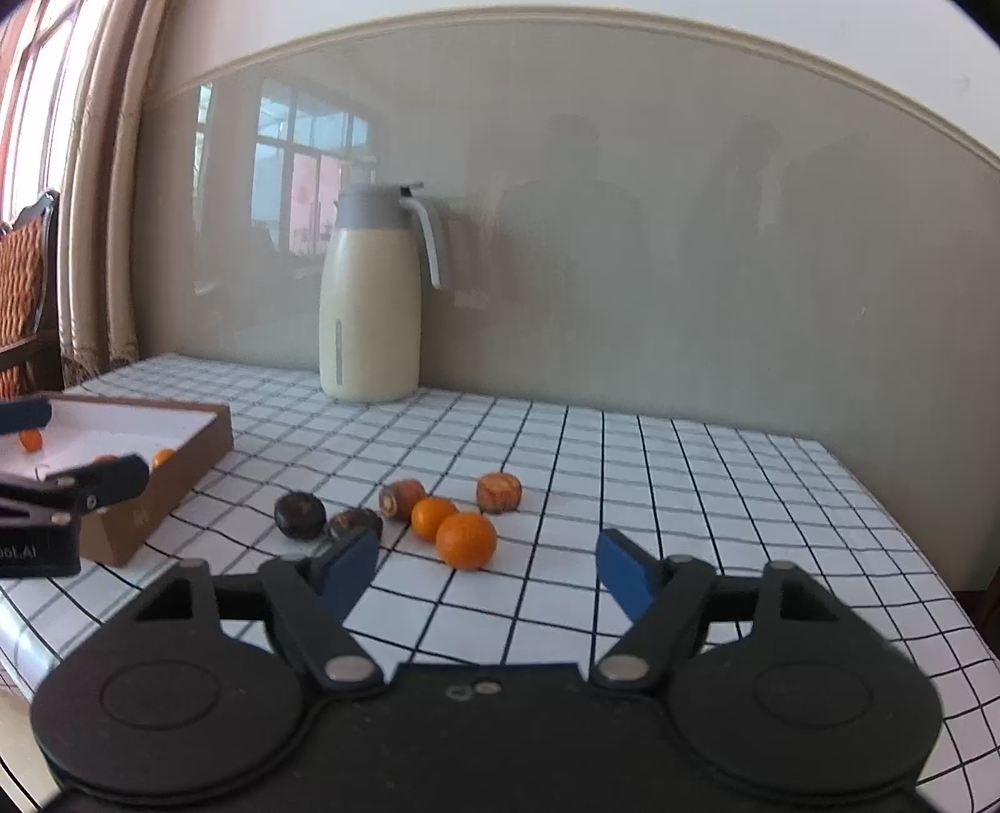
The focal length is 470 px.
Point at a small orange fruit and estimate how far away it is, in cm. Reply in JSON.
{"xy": [429, 512], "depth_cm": 31.5}
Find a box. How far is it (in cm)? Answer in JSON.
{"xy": [88, 427], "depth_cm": 40.8}
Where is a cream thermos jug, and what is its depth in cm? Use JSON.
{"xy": [369, 292], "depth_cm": 52.0}
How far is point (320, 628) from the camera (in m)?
0.066
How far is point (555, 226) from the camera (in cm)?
55.1
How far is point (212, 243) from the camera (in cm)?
66.7
